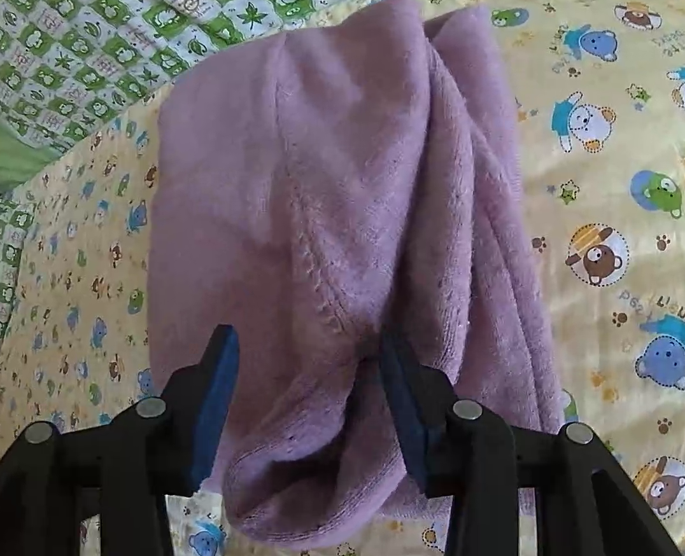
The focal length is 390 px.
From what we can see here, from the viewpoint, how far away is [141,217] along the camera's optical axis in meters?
0.34

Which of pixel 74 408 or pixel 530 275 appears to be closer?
pixel 530 275

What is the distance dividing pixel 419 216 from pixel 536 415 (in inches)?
3.51

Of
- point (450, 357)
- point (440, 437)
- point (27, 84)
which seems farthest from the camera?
point (27, 84)

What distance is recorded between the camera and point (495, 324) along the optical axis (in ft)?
0.46

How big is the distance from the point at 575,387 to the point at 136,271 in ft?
1.16

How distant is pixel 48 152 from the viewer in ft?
1.59

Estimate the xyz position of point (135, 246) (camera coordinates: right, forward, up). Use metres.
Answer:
(-0.197, 0.338, 0.027)

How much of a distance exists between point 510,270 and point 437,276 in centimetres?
3.3

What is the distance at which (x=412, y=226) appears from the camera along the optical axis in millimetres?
146

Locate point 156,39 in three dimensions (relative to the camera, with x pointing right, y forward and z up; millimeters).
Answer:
(-186, 308, 238)

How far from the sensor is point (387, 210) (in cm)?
14.2

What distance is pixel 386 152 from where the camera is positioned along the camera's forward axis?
0.14 metres

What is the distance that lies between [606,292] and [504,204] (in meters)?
0.07

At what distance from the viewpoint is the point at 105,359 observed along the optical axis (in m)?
0.33

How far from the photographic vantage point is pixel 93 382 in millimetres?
336

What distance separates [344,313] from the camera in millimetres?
134

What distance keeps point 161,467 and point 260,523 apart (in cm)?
7.0

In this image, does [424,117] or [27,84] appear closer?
[424,117]

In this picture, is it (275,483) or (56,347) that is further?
(56,347)

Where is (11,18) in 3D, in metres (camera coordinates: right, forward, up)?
(-0.362, 0.239, 0.276)

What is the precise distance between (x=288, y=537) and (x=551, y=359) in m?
0.12

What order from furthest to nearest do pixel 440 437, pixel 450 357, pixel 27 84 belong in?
pixel 27 84
pixel 450 357
pixel 440 437
